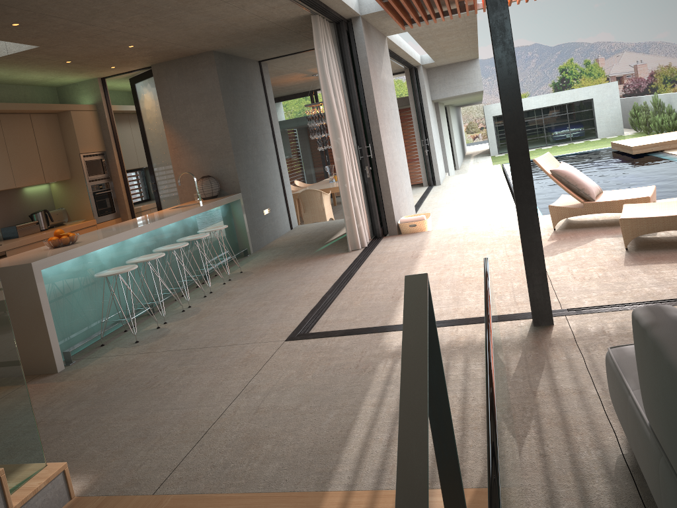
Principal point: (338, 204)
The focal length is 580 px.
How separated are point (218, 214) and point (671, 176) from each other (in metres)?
8.17

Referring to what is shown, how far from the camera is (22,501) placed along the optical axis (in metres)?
2.45

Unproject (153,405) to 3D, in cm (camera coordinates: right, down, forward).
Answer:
(-115, 125, 363)

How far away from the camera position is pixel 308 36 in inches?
334

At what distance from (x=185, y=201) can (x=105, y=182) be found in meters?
1.25

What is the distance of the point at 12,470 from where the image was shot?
2534 mm

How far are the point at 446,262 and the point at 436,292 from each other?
3.29ft

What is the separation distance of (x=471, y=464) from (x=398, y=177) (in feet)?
21.6

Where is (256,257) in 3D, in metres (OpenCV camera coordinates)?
(-1.14, 0.73, 8.14)

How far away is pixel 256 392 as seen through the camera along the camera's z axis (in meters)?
3.54

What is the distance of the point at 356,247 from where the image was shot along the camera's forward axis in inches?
290

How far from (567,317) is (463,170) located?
22345 mm

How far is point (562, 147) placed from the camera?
29.5 meters

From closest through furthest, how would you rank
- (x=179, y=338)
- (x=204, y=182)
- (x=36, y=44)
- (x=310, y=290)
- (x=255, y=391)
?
(x=255, y=391) → (x=179, y=338) → (x=310, y=290) → (x=36, y=44) → (x=204, y=182)

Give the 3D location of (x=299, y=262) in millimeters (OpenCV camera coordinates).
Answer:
(-490, 714, 7277)

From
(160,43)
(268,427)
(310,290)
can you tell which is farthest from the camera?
(160,43)

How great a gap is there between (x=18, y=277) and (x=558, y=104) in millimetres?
30641

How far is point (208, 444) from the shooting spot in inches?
118

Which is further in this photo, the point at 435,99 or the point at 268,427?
the point at 435,99

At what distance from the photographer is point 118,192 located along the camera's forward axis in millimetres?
8948

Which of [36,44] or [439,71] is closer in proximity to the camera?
[36,44]

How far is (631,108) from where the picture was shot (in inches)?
1272

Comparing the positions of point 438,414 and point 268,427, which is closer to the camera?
point 438,414
